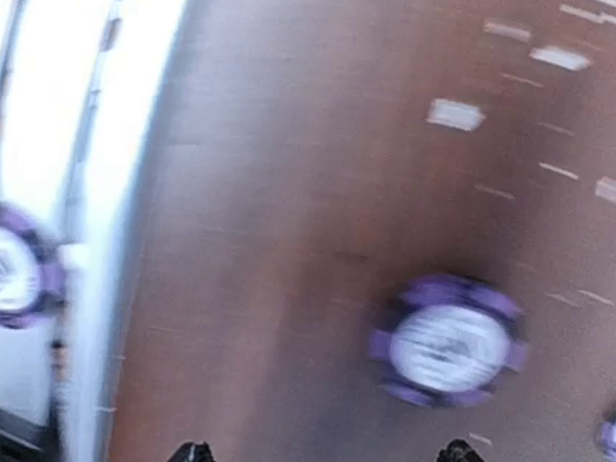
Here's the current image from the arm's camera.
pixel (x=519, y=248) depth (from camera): 12cm.
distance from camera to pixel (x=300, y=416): 14cm.
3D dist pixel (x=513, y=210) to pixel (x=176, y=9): 10cm.
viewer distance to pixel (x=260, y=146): 11cm.
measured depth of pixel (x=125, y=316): 13cm.
